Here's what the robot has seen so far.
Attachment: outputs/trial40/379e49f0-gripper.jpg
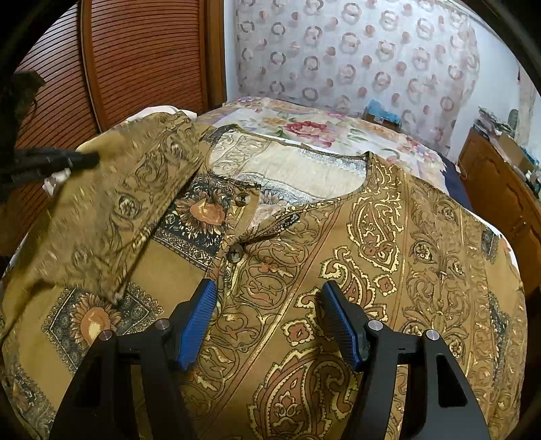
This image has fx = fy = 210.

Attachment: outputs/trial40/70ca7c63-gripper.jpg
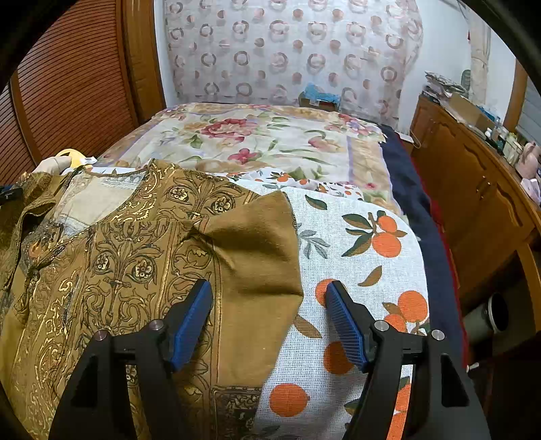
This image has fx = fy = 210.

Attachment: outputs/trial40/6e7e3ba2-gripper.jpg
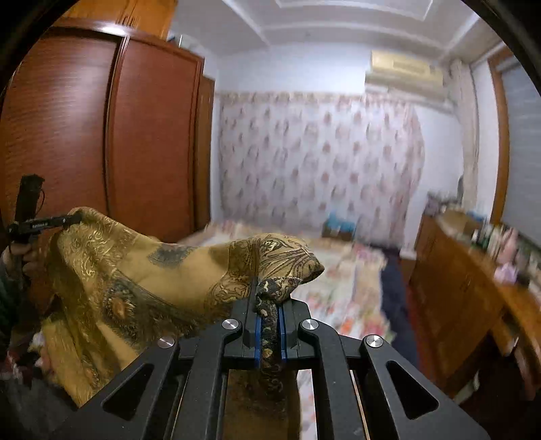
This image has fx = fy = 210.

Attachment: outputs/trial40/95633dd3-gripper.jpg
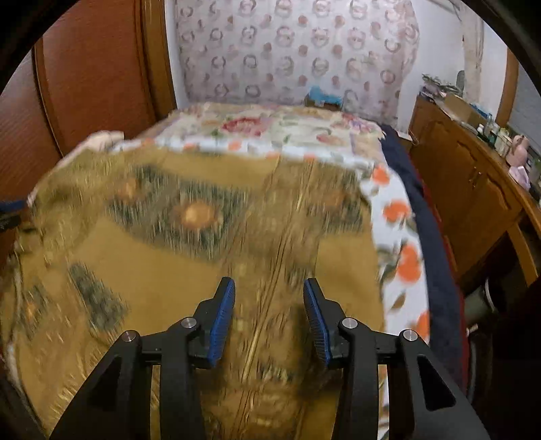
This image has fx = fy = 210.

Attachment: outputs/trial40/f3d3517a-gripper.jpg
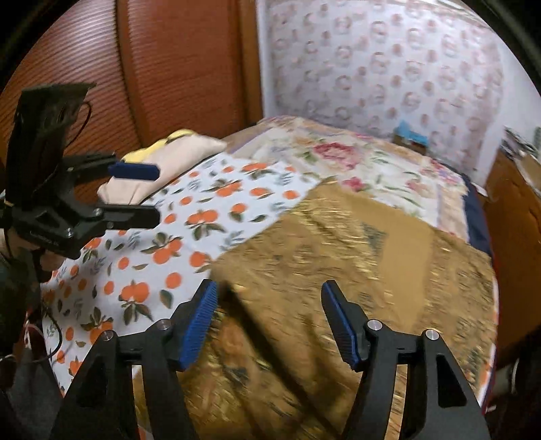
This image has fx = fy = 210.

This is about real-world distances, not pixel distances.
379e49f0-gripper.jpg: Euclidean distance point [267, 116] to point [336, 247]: 106.1 centimeters
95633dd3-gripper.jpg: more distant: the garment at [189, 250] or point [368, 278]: the garment at [189, 250]
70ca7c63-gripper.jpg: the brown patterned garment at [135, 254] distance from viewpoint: 13.7 centimeters
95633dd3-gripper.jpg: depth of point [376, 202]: 21.2 centimeters
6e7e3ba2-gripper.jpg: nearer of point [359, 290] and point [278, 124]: point [359, 290]
